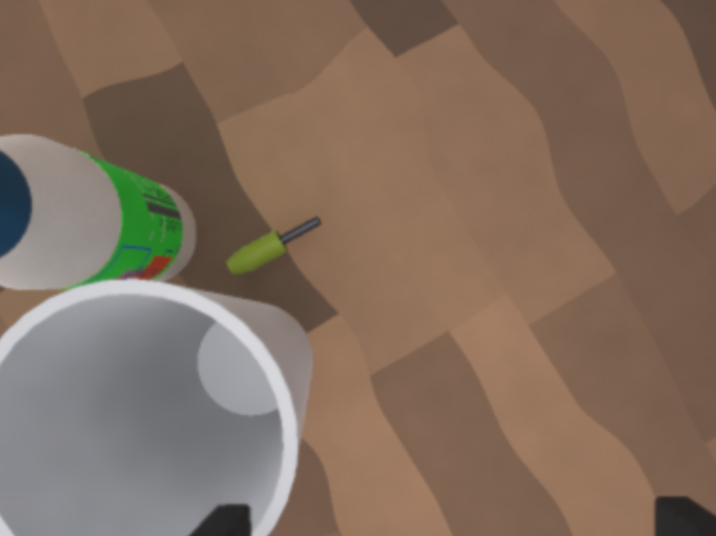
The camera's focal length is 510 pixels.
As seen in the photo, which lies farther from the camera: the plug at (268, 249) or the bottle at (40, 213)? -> The plug lies farther out.
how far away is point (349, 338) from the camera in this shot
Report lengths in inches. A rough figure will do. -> Looks like 9 in.
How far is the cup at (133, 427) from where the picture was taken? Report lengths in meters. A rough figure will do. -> 0.17 m.
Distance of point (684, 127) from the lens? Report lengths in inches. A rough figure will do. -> Around 8 in.
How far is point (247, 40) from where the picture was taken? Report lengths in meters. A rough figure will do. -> It's about 0.22 m away.
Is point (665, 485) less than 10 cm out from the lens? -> no
